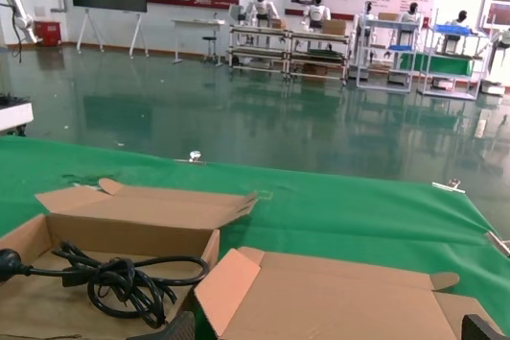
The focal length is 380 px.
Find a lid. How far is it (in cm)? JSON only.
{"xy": [138, 205], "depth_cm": 61.7}
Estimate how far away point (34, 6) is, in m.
5.659
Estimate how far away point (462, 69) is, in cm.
540.6
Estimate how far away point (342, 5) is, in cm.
592.7
